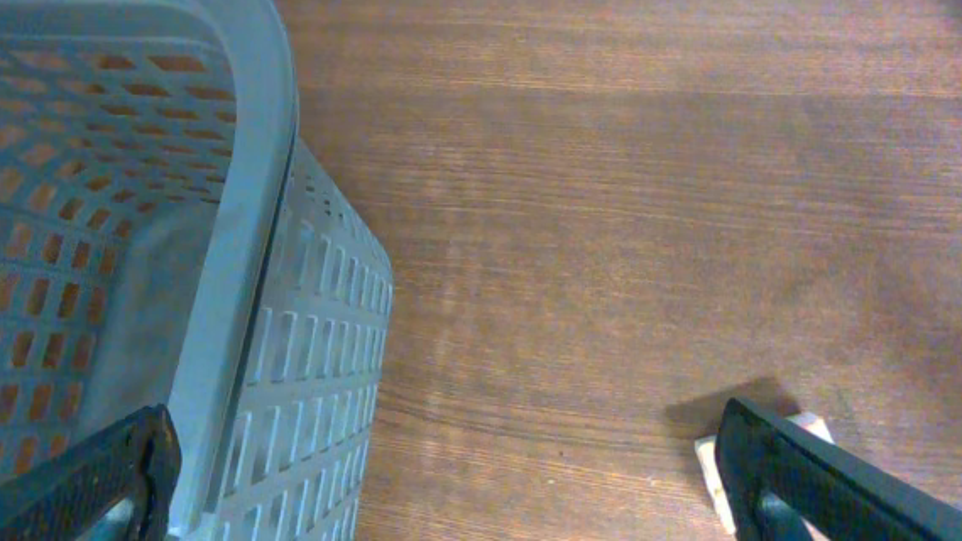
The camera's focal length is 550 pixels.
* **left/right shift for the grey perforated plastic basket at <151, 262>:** left 9.8 in
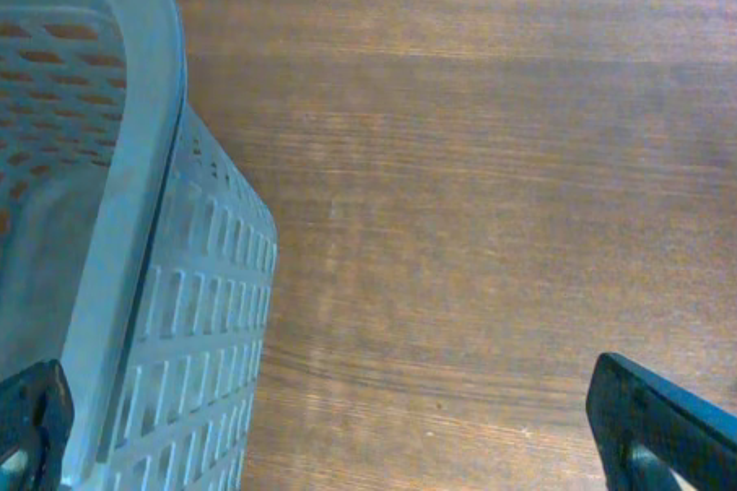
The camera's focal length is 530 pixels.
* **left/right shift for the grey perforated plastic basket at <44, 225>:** left 9.8 in
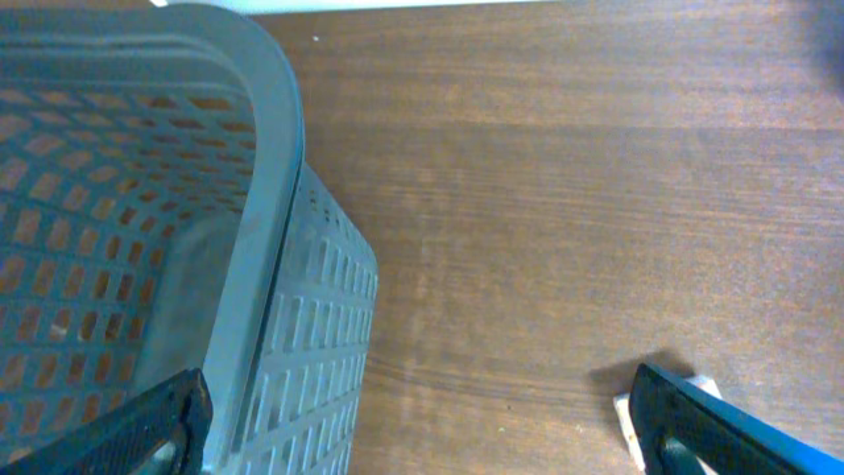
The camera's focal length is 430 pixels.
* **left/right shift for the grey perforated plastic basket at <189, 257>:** left 9.8 in
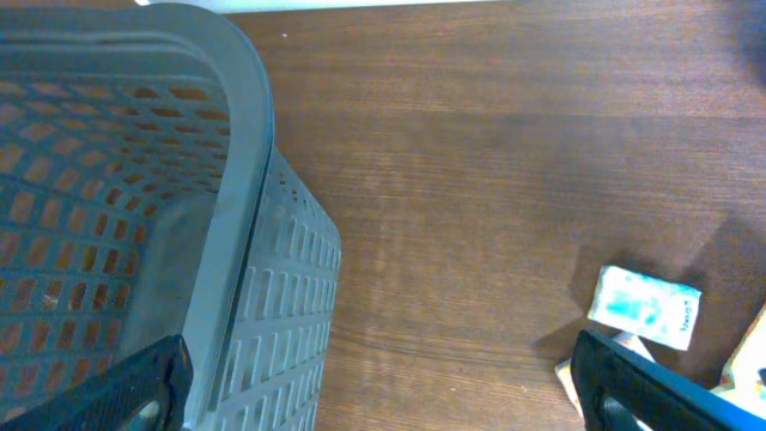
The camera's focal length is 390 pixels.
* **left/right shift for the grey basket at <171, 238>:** left 9.8 in
